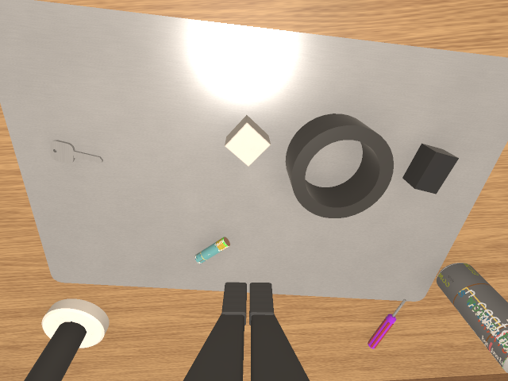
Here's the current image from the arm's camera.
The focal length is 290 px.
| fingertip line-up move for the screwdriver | right 21.2 centimeters; down 31.2 centimeters |
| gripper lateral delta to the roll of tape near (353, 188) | right 11.8 centimeters |
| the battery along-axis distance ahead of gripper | 21.0 centimeters |
